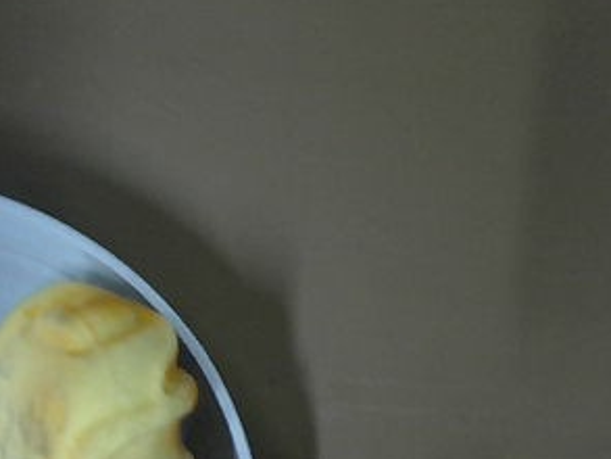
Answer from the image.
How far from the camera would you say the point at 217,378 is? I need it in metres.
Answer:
Estimated at 0.261 metres.
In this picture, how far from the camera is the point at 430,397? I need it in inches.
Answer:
The depth is 11.2 inches.
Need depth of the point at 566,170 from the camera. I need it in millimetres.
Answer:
Around 274 millimetres.
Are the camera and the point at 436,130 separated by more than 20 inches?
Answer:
Nope
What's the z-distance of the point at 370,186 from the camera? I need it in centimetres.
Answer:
Somewhere near 27.9 centimetres.
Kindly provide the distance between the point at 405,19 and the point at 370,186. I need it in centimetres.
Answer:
About 4.7 centimetres.
